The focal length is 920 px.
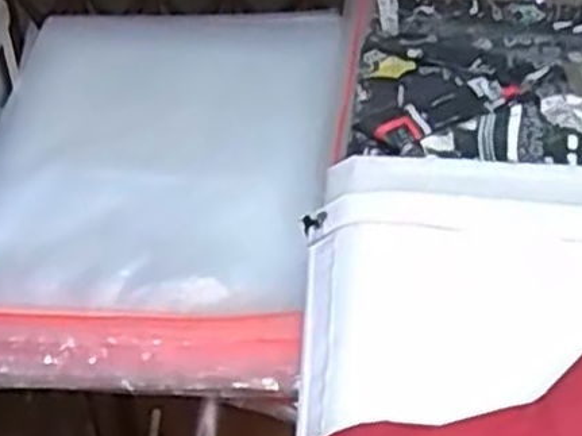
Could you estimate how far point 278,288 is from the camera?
68.6 centimetres

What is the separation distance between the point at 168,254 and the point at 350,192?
0.16 m

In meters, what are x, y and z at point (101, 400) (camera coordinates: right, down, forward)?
(-0.275, 0.265, 1.317)

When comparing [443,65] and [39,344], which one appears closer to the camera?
[39,344]

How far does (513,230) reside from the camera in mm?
595

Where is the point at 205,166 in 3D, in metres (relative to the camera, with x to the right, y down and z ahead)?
(-0.072, -0.043, 0.772)

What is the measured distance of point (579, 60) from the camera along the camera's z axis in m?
0.76

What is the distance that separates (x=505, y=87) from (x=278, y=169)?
19.1cm

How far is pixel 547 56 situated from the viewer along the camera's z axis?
766 mm

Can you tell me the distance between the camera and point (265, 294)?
68.4 cm

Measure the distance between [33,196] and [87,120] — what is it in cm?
9.9

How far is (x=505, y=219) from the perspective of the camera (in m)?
0.60

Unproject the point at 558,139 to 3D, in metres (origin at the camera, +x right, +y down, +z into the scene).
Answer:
(0.204, -0.060, 0.713)

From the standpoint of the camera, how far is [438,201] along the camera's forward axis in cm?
61.0

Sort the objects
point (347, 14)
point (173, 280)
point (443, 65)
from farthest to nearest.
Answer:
point (347, 14)
point (443, 65)
point (173, 280)

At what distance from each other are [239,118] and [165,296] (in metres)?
0.19

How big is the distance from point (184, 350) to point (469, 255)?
0.21 meters

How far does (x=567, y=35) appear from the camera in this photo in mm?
797

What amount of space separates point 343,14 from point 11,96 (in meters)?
0.31

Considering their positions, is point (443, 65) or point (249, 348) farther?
point (443, 65)

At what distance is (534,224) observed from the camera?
59.5cm

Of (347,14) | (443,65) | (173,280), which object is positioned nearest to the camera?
(173,280)

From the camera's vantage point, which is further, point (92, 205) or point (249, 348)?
point (92, 205)
